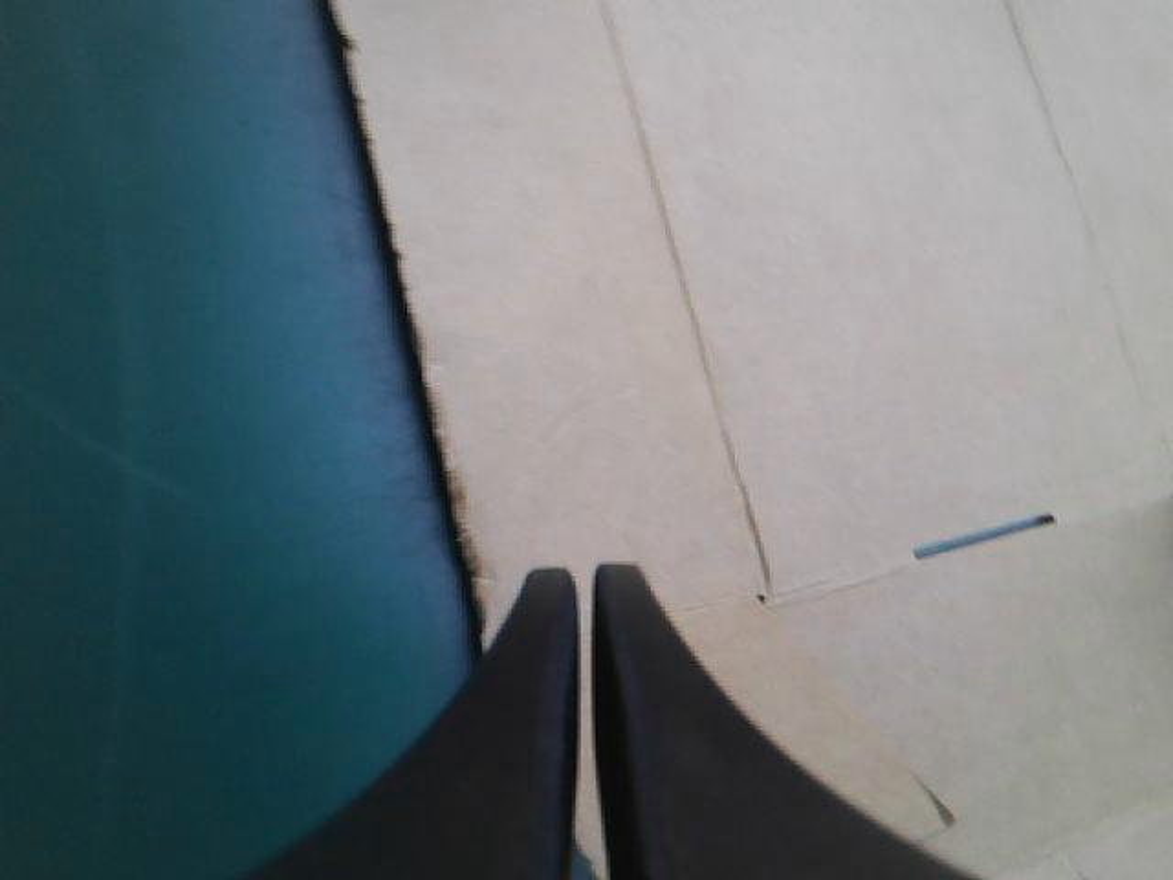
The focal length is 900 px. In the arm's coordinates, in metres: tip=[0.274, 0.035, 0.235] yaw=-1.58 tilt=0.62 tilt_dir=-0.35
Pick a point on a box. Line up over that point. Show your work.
Box: at (825, 275)
Spot straight below the gripper: (460, 614)
Offset right in the image ≈ 0.135 m
Offset up in the image ≈ 0.118 m
Image right, in the arm's axes = (cos(yaw), sin(yaw)) = (cos(-1.58), sin(-1.58)) = (-0.009, -1.000)
Image up, in the arm's axes = (-sin(yaw), cos(yaw)) = (1.000, -0.009)
Move = offset right × image right + offset up × image up = 0.135 × (-0.009, -1.000) + 0.118 × (1.000, -0.009) = (0.117, -0.136) m
New position = tip + move = (0.274, 0.035) + (0.117, -0.136) = (0.391, -0.101) m
Distance to move = √(0.117² + (-0.136)²) = 0.179 m
Lined up before the move (within 0.02 m)? 0.179 ≥ 0.02, so no
